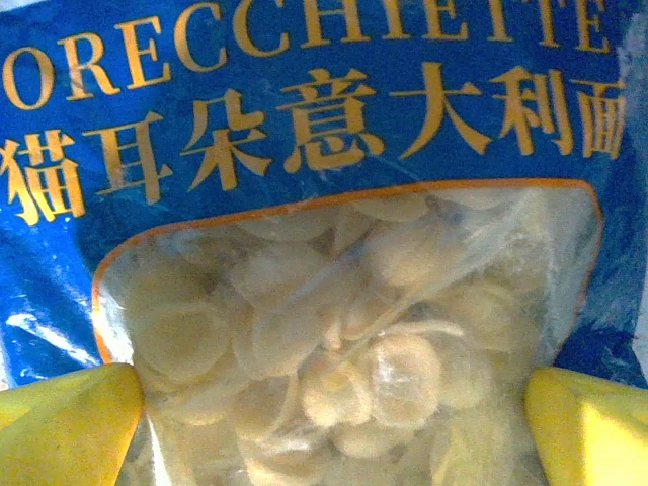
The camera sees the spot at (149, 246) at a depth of 71 millimetres.
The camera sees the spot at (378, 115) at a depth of 63 millimetres.
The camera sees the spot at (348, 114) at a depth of 63 millimetres.
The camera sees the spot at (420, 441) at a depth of 89 millimetres.
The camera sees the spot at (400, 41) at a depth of 66 millimetres.
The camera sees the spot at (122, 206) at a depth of 68 millimetres.
